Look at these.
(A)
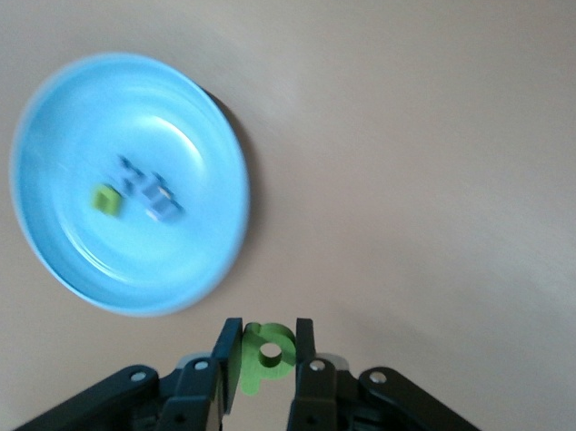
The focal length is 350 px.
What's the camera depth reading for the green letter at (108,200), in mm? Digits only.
294
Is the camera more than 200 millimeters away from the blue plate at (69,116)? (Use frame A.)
Yes
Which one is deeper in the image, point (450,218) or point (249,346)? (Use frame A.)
point (450,218)
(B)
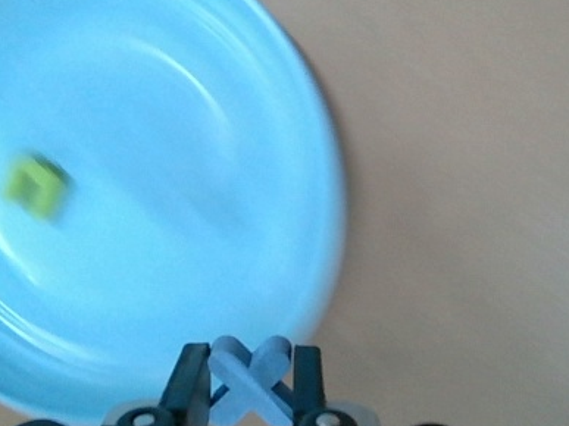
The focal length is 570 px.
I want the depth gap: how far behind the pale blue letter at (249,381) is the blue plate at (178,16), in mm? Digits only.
57
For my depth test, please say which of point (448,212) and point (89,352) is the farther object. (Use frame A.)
point (89,352)
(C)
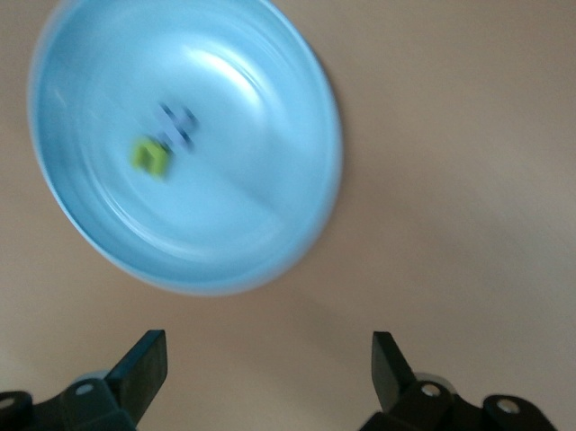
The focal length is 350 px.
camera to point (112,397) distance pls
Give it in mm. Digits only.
101
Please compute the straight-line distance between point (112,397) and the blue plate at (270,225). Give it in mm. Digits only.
149
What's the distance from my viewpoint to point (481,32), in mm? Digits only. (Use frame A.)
235
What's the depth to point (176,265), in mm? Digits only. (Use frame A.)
289
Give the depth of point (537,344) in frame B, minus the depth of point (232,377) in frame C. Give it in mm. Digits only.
-71
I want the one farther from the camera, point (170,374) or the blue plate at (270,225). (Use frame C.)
point (170,374)
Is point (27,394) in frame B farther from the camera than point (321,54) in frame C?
Yes
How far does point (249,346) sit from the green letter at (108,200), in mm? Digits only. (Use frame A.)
213
